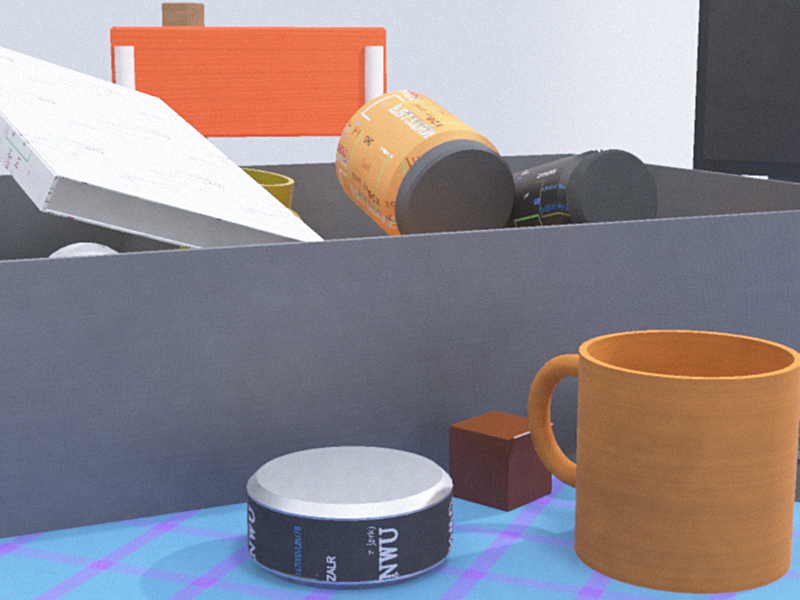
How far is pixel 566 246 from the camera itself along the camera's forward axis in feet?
2.222

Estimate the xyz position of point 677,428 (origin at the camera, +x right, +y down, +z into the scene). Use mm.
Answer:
(106, 49, 513)

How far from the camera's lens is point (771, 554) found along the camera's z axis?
0.531 metres

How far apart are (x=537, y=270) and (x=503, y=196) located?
204 millimetres

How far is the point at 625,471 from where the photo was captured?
1.727 feet

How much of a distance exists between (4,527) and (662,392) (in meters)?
0.285

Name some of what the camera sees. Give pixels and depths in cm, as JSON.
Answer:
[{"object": "cube", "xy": [496, 462], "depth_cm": 61.5}, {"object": "jar", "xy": [422, 168], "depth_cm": 83.5}]

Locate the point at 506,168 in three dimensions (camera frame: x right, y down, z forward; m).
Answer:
(0.068, -0.084, 0.861)

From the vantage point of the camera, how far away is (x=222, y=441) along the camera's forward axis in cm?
61.7

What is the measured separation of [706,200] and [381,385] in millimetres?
412

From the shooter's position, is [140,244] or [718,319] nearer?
[718,319]

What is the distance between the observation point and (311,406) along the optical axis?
633mm

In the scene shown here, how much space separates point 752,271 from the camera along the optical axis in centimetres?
73.0

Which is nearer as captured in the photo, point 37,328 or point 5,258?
point 37,328

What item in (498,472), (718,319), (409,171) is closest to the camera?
(498,472)

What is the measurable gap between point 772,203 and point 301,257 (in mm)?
415

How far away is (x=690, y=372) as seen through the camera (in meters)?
0.594

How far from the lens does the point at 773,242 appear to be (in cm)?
73.3
